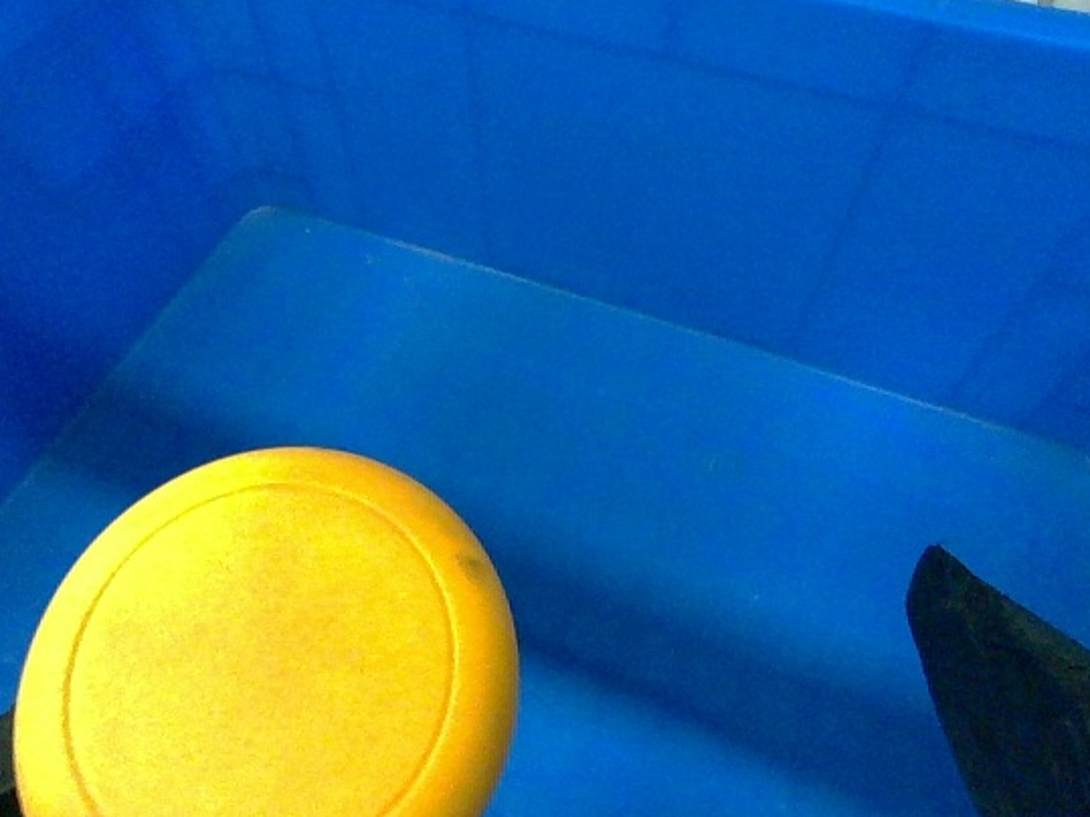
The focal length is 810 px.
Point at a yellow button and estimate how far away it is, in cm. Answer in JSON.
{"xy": [265, 660], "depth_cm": 6.6}
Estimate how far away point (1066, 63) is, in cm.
20.4
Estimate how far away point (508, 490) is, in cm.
31.8
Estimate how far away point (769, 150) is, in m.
0.26
